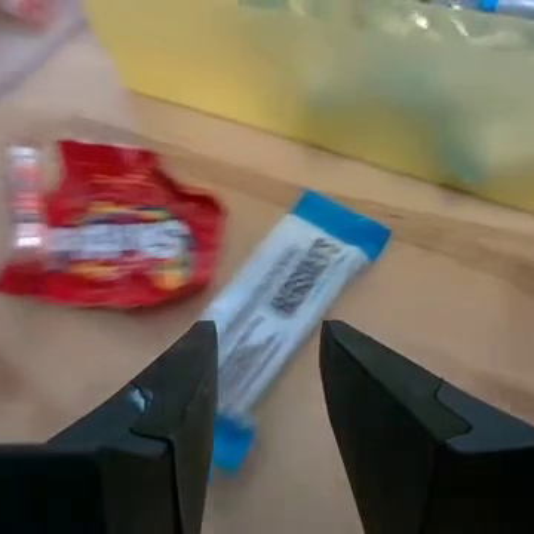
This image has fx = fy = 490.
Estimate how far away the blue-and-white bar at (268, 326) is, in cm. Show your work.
True size ≈ 3.0 cm
Endpoints: (219, 294), (299, 347)
Apparent size = √((299 - 219)² + (347 - 294)²) = 96 px
Depth = focal length · true size / apparent size = 490 · 3.0 / 96 = 15.3 cm
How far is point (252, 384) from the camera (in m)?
0.133
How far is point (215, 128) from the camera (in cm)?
21.5
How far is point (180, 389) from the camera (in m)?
0.072
